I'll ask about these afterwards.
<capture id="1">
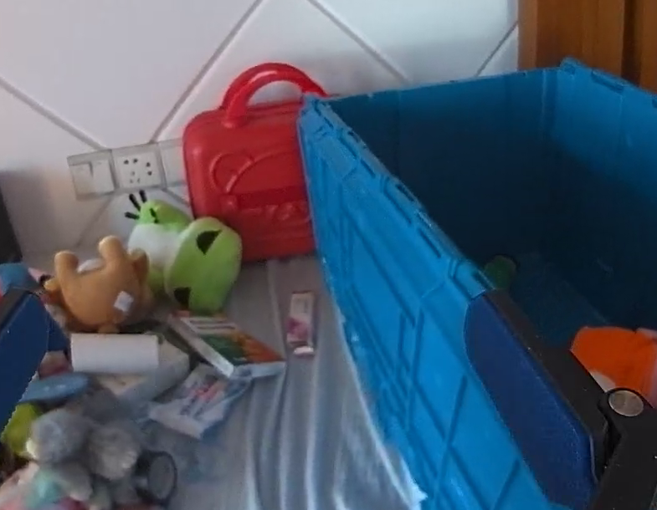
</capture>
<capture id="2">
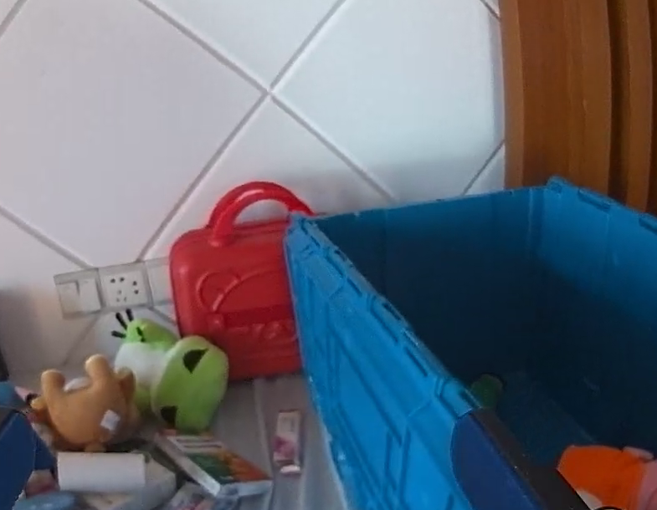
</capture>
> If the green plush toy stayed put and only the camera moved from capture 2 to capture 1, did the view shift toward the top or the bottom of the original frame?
the bottom
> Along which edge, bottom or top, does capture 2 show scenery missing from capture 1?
top
